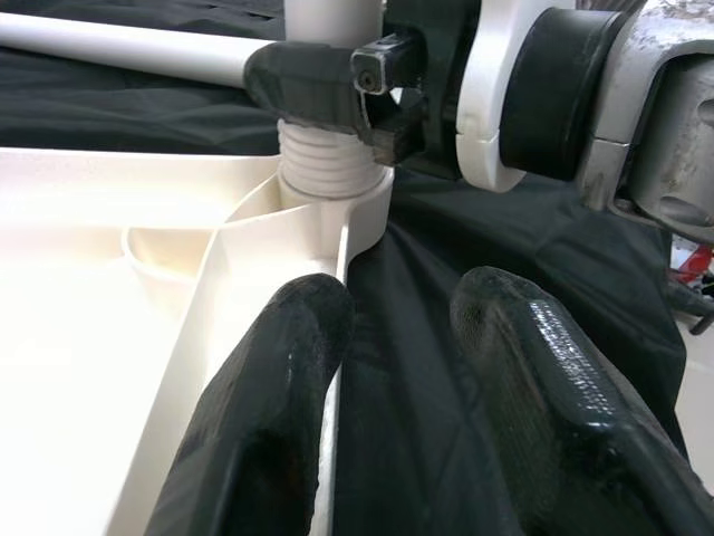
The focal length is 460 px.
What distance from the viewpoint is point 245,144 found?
11.04 inches

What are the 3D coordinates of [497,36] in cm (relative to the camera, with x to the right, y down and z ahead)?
(3.2, -5.5, 11.2)

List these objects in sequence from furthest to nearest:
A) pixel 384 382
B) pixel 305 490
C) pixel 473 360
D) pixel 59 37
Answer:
1. pixel 59 37
2. pixel 384 382
3. pixel 473 360
4. pixel 305 490

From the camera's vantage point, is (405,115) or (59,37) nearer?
(405,115)

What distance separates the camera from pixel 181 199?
0.224 meters

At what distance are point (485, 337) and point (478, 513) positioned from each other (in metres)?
0.097

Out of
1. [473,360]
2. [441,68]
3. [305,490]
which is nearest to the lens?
[305,490]

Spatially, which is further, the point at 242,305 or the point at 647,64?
the point at 242,305

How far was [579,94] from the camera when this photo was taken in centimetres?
11.0

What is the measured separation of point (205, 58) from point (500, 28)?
24.7cm

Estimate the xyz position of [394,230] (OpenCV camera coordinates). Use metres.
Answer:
(0.015, -0.016, 0.244)

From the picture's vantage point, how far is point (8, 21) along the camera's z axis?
0.335m

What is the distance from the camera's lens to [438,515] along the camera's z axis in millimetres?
147

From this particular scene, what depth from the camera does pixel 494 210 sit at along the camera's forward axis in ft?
0.845

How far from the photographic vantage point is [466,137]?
0.125 meters

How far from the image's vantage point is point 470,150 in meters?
0.127

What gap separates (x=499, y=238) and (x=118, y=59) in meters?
0.290

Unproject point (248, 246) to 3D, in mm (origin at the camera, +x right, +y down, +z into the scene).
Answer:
(-49, -6, 191)

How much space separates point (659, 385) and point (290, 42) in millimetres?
205

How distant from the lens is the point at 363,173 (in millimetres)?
192

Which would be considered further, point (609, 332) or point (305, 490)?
point (609, 332)

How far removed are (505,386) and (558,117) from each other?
0.075 metres

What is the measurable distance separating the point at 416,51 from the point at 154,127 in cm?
22.2
